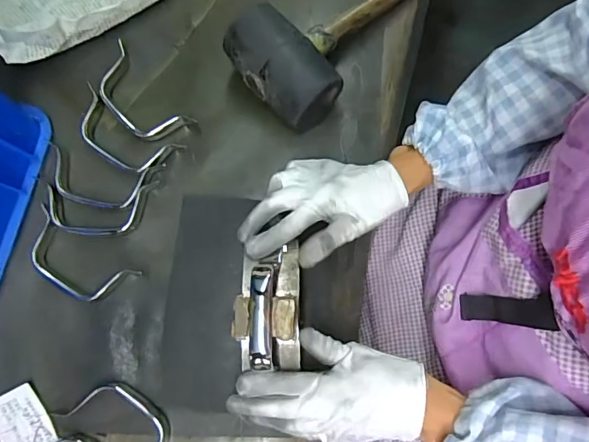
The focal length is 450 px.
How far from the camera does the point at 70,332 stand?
1.475 feet

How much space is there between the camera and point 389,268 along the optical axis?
0.561m

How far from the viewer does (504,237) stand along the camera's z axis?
0.386 meters

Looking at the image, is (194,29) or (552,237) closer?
(552,237)

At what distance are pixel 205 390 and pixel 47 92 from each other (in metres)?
0.350

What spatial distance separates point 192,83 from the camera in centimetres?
49.5

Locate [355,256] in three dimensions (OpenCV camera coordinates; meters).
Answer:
(0.062, 0.036, 0.457)

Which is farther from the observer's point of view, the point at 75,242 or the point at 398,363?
the point at 75,242

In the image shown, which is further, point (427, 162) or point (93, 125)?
point (93, 125)

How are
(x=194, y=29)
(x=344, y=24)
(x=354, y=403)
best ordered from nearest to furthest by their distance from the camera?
1. (x=354, y=403)
2. (x=344, y=24)
3. (x=194, y=29)

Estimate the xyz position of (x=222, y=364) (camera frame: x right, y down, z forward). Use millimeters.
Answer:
(-67, 135, 430)

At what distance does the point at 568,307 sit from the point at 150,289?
1.199 ft

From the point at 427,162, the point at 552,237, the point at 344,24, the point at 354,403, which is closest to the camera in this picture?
the point at 552,237

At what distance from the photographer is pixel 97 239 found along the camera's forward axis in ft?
1.537

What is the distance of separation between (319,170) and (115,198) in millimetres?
220

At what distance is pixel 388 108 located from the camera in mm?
488

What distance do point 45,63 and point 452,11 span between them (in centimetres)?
135.6

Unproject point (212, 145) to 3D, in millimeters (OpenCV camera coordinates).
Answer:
(-87, -80, 482)

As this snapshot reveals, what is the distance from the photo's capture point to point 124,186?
0.484 metres

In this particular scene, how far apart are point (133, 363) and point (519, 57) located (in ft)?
1.499

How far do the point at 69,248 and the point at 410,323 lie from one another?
38.3cm

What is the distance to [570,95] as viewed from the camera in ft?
1.254

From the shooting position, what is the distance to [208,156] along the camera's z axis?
481mm
